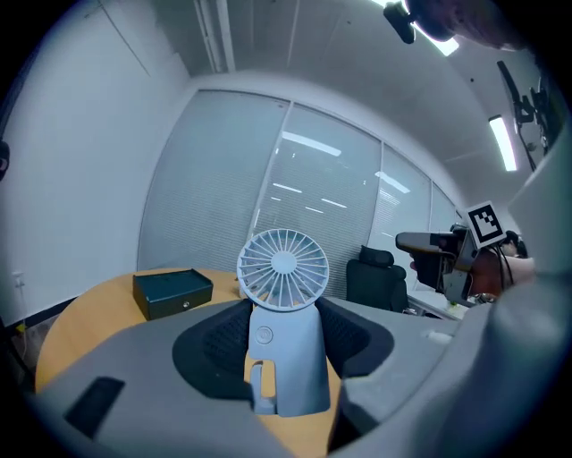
The depth of the spot at (206,196) is 106 cm.
The estimated depth of the spot at (223,185) from the camera is 107 cm.
The spot at (196,129) and the spot at (259,222) sit about 117 cm from each other.
The image puts the spot at (259,222) at a depth of 111 cm.
